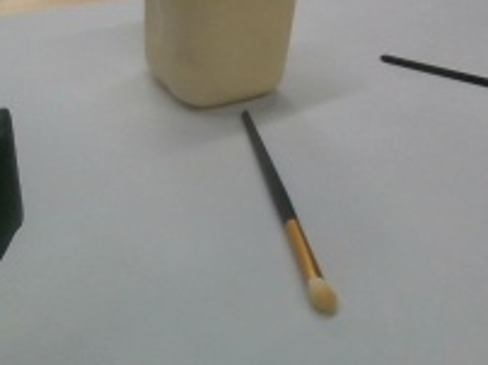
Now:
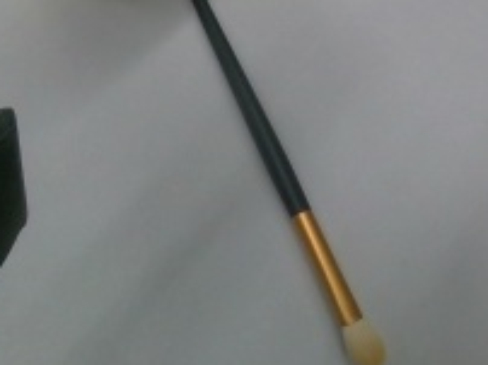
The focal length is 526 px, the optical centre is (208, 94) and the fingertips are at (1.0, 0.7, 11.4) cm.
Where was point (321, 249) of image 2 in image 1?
[301, 239]
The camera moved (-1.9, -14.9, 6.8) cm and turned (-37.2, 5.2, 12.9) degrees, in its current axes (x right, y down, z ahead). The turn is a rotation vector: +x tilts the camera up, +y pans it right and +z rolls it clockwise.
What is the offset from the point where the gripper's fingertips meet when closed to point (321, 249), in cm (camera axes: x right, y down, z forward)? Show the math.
Match in image 1: (301, 239)
Lens distortion: small
Without the rotation = (301, 239) rotated by (37.2, -5.2, -12.9) degrees = (245, -134)
Shift in y = -134 - 249 = -383 px
Pixels from centre = -134 - 94 = -228 px
Depth = (focal length * move down - pixels from centre * move ahead) / shift = (526 * (-14.9) - (-228) * 6.8) / (-383) = (-7837.4 - (-1550.4)) / (-383) = -6287 / (-383) = 16.4 cm
Right of the camera = (x - centre x) * depth / focal length = (321 - 208) * 16.4 / 526 = 3.5 cm
Down from the camera = (y - centre y) * depth / focal length = (249 - 94) * 16.4 / 526 = 4.8 cm
From the fingertips = (right, down, depth) - fingertips = (3.5, 4.8, 16.4) - (1.0, 0.7, 11.4) = (2.5, 4.1, 5.0) cm
Would closing now pinch that exact spot? no
